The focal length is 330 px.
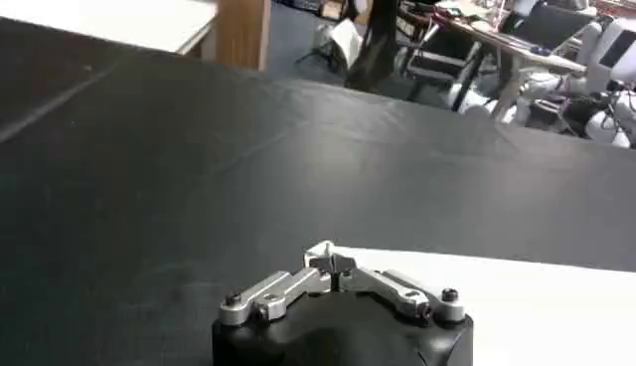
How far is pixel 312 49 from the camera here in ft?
12.12

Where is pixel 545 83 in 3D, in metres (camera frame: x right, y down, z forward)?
(1.301, -0.568, 1.845)

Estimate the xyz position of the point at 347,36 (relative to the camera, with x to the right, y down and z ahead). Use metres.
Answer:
(0.301, -1.402, 3.121)

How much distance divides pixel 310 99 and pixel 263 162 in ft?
0.59

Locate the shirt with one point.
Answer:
[527, 309]

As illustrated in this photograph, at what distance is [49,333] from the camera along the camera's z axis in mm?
162

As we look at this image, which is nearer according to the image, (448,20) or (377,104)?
(377,104)

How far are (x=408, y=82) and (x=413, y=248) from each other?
1.33 meters

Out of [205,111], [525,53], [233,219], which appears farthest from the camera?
[525,53]

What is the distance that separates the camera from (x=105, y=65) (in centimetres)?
41.3

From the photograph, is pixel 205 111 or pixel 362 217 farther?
pixel 205 111

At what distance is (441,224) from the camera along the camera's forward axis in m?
0.30

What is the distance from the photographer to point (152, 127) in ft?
1.07

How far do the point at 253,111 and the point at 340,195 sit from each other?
0.17 m

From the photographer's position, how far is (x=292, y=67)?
317.6 cm

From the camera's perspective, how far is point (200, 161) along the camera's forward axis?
0.975ft

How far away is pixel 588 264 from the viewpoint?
29.5 cm

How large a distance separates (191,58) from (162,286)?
401 mm
